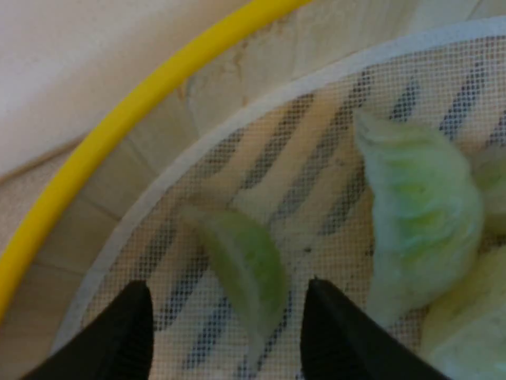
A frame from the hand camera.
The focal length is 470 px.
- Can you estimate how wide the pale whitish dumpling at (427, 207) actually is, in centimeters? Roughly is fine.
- 3 cm
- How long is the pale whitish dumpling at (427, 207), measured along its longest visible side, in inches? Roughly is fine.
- 2 in
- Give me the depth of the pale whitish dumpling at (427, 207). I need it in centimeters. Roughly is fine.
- 11 cm
